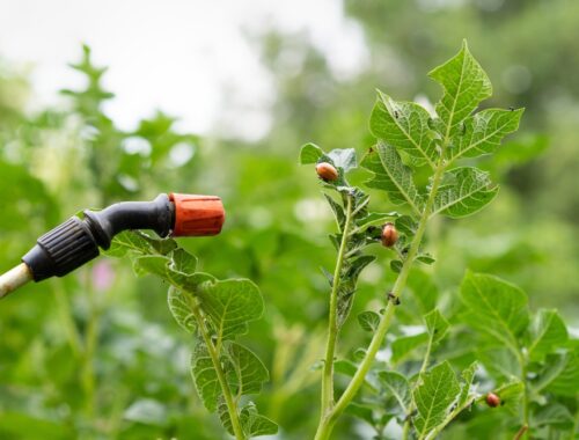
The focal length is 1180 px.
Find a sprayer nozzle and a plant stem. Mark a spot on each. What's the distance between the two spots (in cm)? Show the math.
Sprayer nozzle: at (197, 214), depth ≈ 56.1 cm
Plant stem: at (334, 319), depth ≈ 56.7 cm
Offset across the image ≈ 8.2 cm
Depth offset = 56.7 - 56.1 = 0.6 cm
Straight-line distance = √(offset across the image² + depth offset²) = √(8.2² + 0.6²) = 8.2 cm
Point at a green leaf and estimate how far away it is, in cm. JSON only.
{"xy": [460, 89], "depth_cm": 58.2}
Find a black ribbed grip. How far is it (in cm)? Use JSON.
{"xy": [61, 250], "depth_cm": 54.3}
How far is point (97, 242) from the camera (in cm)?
55.1
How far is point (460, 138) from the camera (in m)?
0.590
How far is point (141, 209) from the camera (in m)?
0.560
